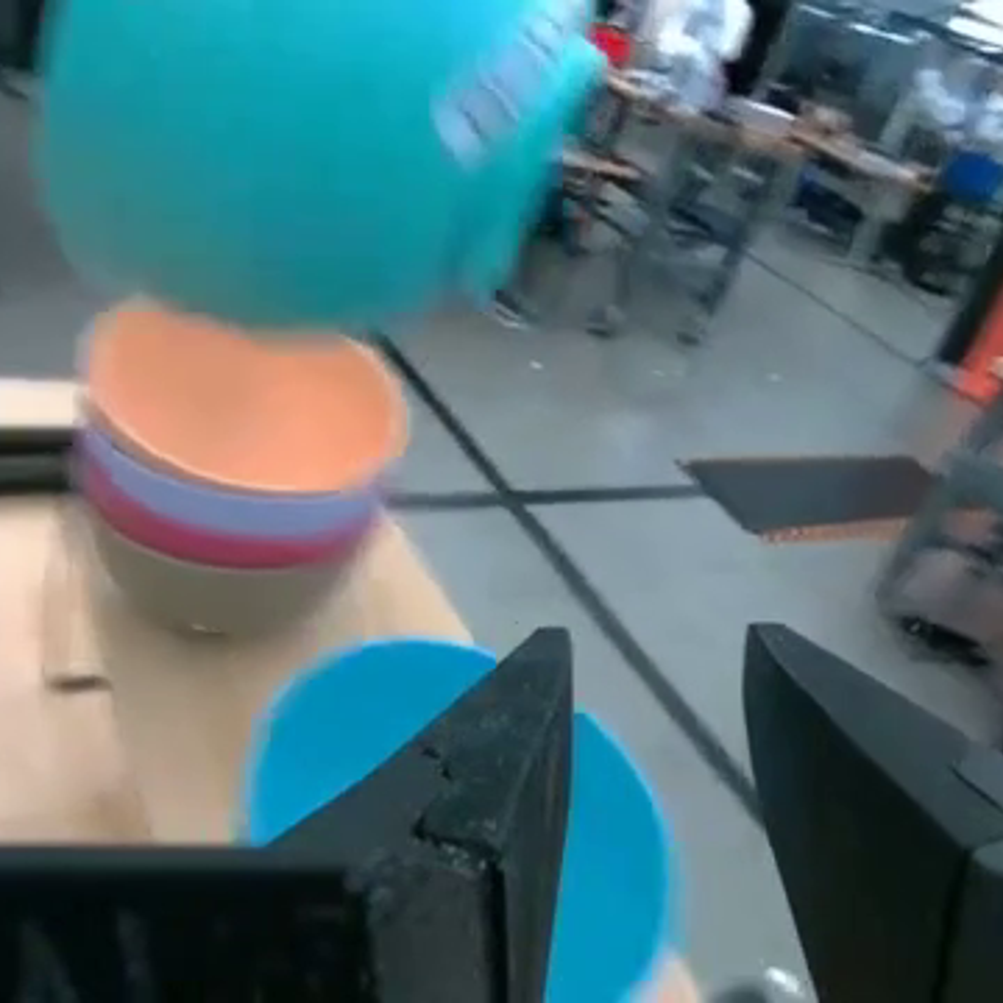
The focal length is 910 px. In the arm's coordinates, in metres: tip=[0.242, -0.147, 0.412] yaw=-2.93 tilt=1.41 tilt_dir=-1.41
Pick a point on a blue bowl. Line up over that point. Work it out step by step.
Blue bowl: pixel (374, 695)
Spot straight below the gripper: below the image
Offset right in the image ≈ -0.027 m
Offset up in the image ≈ 0.168 m
Image right, in the arm's axes = (cos(yaw), sin(yaw)) = (cos(-2.93), sin(-2.93)) = (-0.978, -0.210)
Image up, in the arm's axes = (-sin(yaw), cos(yaw)) = (0.210, -0.978)
Move = offset right × image right + offset up × image up = -0.027 × (-0.978, -0.210) + 0.168 × (0.210, -0.978) = (0.062, -0.159) m
New position = tip + move = (0.242, -0.147) + (0.062, -0.159) = (0.304, -0.306) m
Distance to move = √(0.062² + (-0.159)²) = 0.171 m
Already lined up (within 0.02 m)? 0.171 ≥ 0.02, so no
